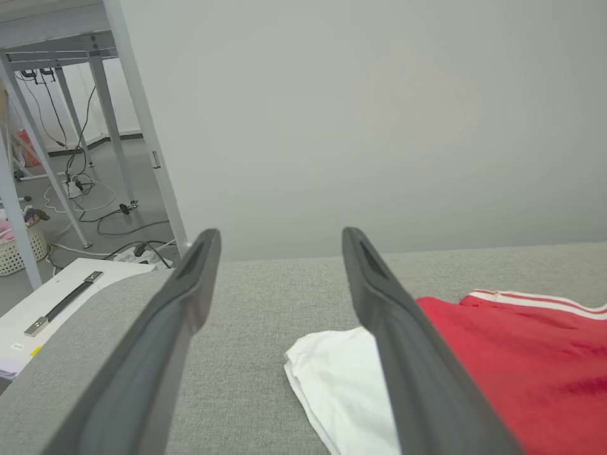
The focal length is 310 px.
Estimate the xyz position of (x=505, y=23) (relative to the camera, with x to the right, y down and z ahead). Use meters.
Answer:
(0.281, -0.285, 0.439)

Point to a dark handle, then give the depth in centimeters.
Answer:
(70, 298), 62.7 centimeters

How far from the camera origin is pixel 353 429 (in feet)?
0.70

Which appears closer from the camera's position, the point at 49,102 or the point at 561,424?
the point at 561,424

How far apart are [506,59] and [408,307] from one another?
0.54 m

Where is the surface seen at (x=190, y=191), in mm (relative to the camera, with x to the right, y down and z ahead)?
(-228, -72, 597)

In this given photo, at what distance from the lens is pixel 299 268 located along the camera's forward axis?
38.6cm

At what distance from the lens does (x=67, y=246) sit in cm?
114.6

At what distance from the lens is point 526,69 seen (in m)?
0.47

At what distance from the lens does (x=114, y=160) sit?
2.21 m

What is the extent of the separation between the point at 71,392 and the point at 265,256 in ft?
1.47

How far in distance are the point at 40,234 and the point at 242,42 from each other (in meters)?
1.14

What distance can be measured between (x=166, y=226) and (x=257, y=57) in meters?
0.97

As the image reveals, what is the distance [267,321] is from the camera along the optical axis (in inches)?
11.80

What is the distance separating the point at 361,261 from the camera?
0.295 feet

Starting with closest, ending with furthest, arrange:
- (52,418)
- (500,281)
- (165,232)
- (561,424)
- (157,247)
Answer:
(561,424) → (52,418) → (500,281) → (157,247) → (165,232)

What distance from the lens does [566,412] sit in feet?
0.64

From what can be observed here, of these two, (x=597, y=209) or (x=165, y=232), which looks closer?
(x=597, y=209)
